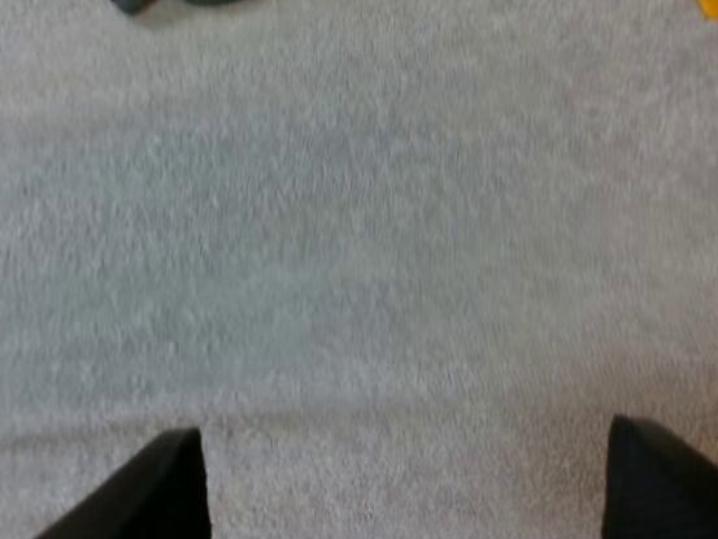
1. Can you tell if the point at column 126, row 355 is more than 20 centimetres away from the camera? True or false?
true
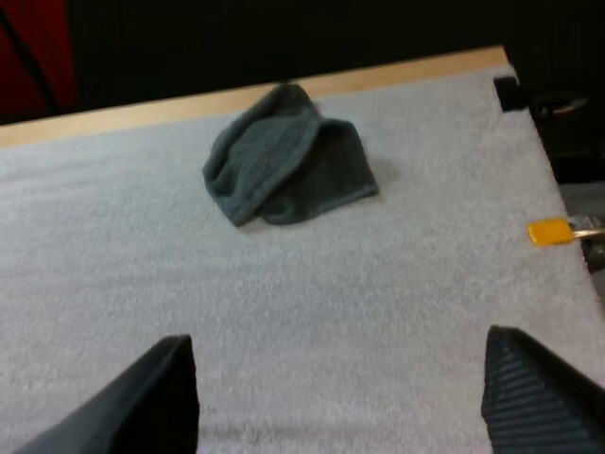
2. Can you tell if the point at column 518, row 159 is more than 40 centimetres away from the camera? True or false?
true
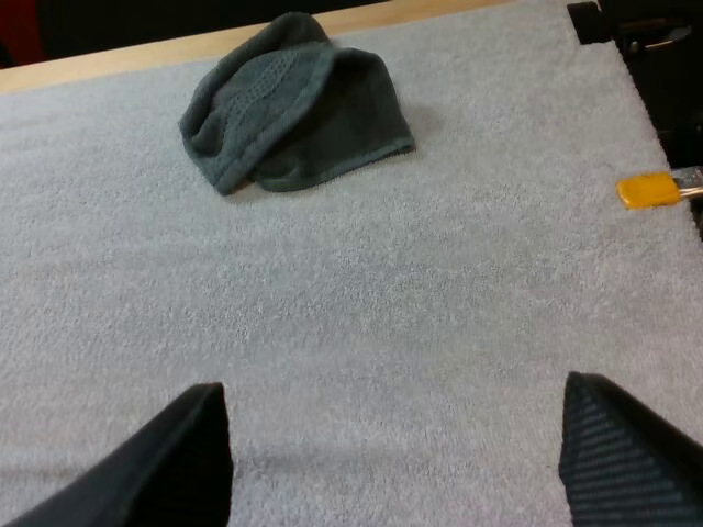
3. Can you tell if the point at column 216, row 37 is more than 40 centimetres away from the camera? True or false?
true
